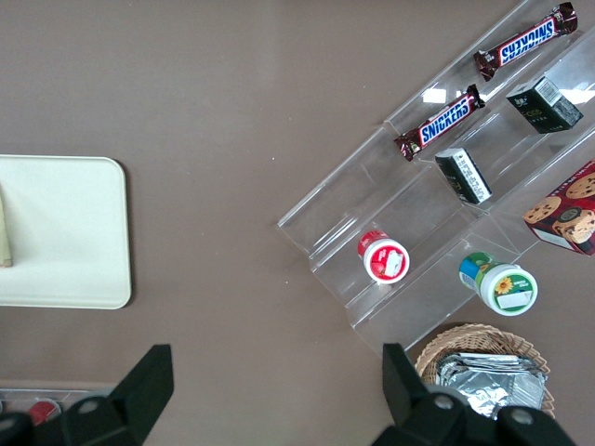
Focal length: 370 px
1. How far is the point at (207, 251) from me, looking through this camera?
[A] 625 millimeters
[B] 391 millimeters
A
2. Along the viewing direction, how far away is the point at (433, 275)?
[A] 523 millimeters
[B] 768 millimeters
A
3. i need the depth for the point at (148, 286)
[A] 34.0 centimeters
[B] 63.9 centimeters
B
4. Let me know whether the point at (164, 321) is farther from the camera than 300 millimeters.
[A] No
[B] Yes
B
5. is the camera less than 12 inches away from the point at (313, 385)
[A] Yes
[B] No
B
